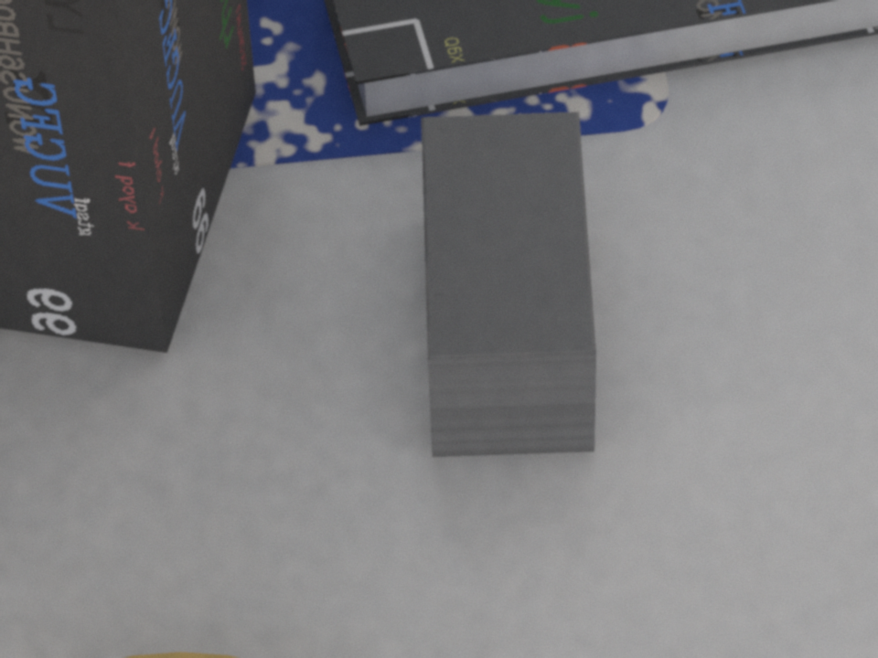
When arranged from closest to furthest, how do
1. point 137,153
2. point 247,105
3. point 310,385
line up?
point 137,153 → point 310,385 → point 247,105

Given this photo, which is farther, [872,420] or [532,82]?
[532,82]

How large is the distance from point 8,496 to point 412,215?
10.7 cm

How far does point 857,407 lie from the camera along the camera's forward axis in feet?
2.094

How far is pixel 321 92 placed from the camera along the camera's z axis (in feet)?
2.287

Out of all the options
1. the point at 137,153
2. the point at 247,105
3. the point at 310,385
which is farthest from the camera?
the point at 247,105

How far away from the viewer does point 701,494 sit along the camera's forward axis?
0.625m

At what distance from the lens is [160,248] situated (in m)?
0.631

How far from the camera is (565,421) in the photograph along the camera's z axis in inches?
24.58

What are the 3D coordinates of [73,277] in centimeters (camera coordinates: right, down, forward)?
(-7.3, -1.0, 63.7)

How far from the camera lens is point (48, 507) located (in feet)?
2.058

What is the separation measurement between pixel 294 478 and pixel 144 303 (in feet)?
0.153

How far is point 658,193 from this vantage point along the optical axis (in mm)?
677

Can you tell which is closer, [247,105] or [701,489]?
[701,489]

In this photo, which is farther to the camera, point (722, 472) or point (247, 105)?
point (247, 105)

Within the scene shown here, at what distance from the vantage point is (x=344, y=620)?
1.995ft

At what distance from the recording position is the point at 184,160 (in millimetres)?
641

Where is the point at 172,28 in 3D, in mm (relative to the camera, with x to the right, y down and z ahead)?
(-51, -58, 616)

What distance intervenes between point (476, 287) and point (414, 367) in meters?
0.035

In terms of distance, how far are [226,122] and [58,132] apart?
7.3 cm

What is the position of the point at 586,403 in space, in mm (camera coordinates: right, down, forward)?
(29, 14, 620)

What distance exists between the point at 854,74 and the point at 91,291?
0.581 ft

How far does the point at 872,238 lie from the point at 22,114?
18.2 centimetres
